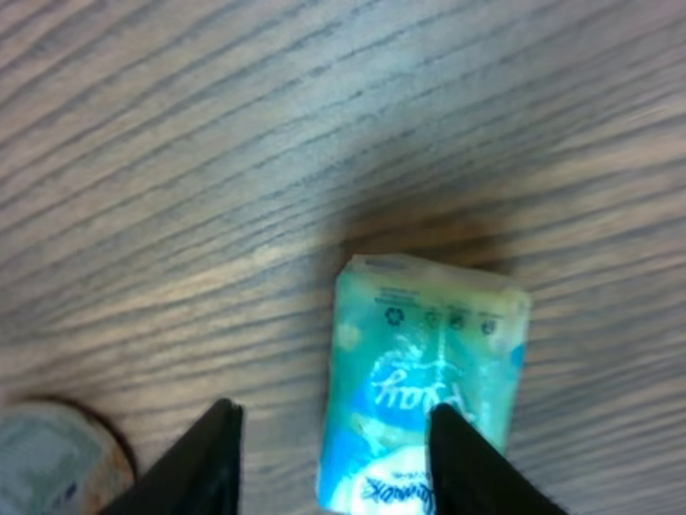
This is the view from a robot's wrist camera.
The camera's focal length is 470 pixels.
Only counting the approach direction, the teal packet @ (432, 316) is forward of the fingertip plane by 25mm.
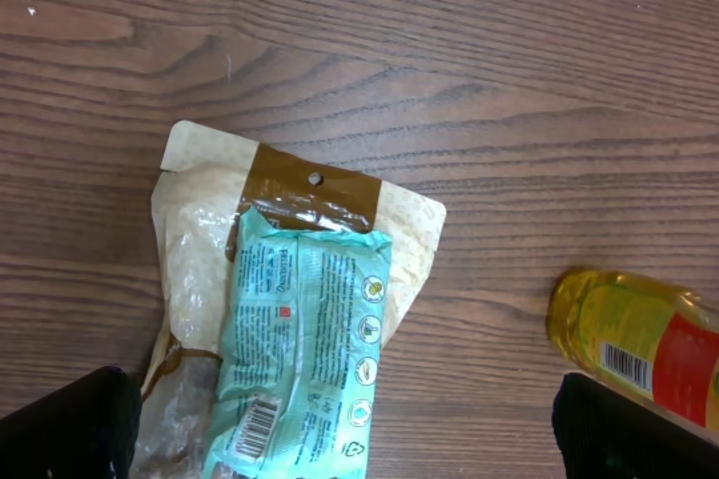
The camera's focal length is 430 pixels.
Only counting the approach direction, the bottle @ (666, 350) is forward of the fingertip plane by 87mm.
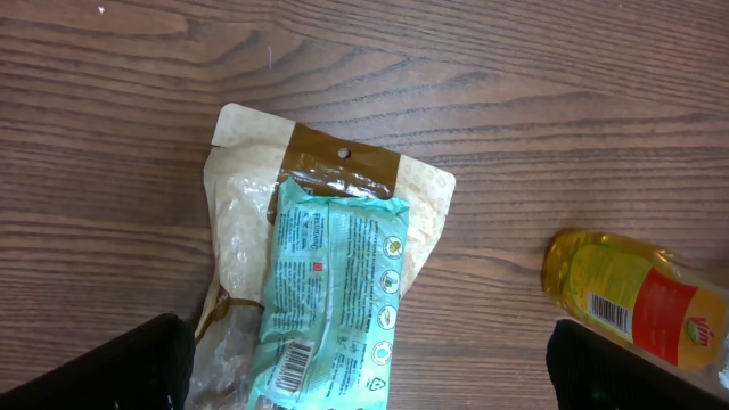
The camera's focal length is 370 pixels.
Only counting the approach direction, the yellow bottle @ (616, 279) is forward of the fingertip plane by 110mm.
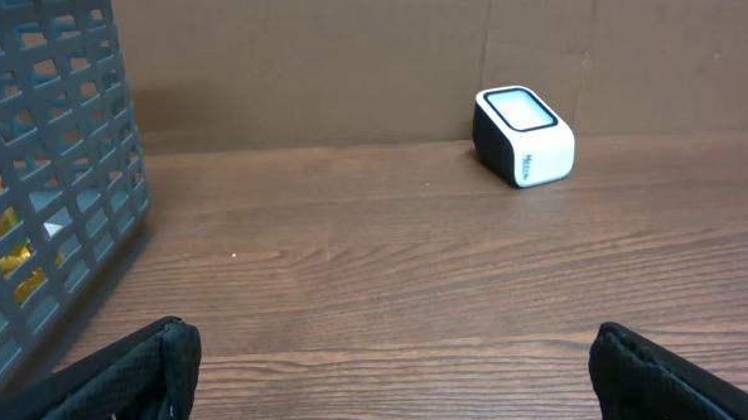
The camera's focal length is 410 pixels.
Only counting the approach direction, the basket @ (67, 202) is forward of the fingertip plane by 180mm.
